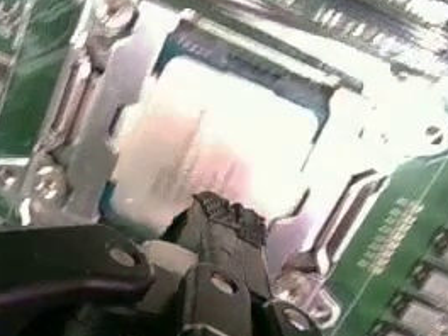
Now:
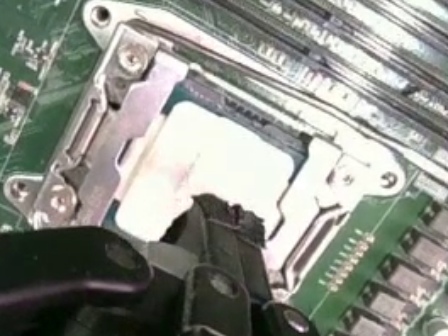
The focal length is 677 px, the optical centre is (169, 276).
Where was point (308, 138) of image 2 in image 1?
[330, 91]
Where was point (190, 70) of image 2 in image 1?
[183, 20]
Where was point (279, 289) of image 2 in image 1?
[310, 274]
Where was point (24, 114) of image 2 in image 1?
[2, 90]
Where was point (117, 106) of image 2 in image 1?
[102, 69]
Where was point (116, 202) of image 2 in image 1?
[111, 184]
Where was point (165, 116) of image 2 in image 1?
[157, 77]
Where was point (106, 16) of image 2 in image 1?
out of view
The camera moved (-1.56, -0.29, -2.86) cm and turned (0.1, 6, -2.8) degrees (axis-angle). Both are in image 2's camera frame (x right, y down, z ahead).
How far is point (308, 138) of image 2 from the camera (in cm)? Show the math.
Same point in image 1: (330, 91)
Lens distortion: small
Corrected for the turn = (330, 91) rotated by (-0.1, -6, 2.8) degrees = (265, 102)
Parallax in x = 265 - 308 = -43 px
Pixels from centre = 265 - 169 = 96 px
Depth = (focal length * move right - pixels from centre * move ahead) / parallax = (677 * (-1.56) - 96 * (-2.86)) / (-43) = (-1056.12 - (-274.56)) / (-43) = -781.56 / (-43) = 18.2 cm
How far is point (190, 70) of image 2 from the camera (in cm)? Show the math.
Same point in image 1: (183, 20)
Lens distortion: small
Corrected for the turn = (183, 20) rotated by (-0.1, -6, 2.8) degrees = (125, 20)
Parallax in x = 125 - 190 = -65 px
Pixels from centre = 125 - 169 = -44 px
Depth = (focal length * move right - pixels from centre * move ahead) / parallax = (677 * (-1.56) - (-44) * (-2.86)) / (-65) = (-1056.12 - 125.84) / (-65) = -1181.96 / (-65) = 18.2 cm
